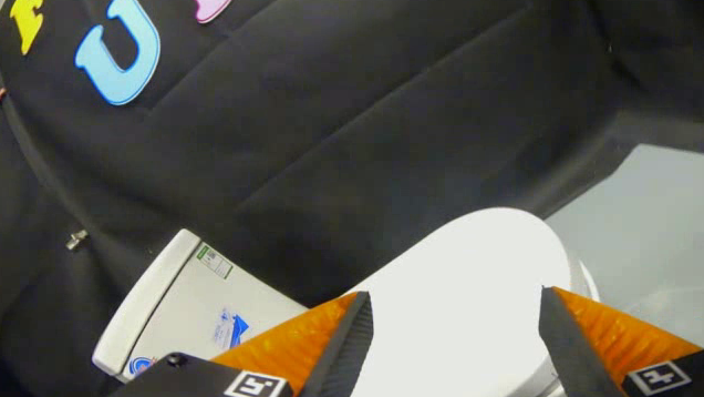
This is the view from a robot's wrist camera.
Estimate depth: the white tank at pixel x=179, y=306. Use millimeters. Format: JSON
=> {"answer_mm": 493}
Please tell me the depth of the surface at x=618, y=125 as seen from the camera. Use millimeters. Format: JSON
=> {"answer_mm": 809}
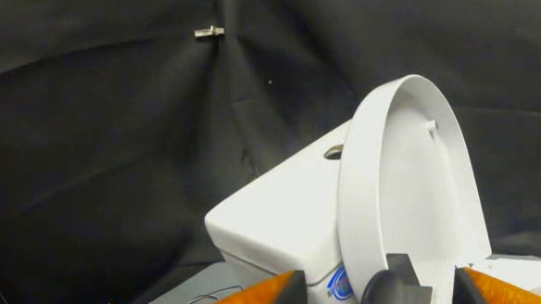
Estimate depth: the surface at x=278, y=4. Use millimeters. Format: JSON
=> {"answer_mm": 916}
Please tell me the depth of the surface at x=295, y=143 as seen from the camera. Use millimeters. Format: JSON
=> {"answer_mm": 1136}
